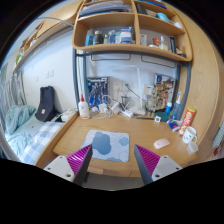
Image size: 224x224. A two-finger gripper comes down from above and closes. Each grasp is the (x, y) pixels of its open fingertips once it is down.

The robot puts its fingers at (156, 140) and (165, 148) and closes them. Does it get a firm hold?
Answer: Yes

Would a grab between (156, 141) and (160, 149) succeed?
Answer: Yes

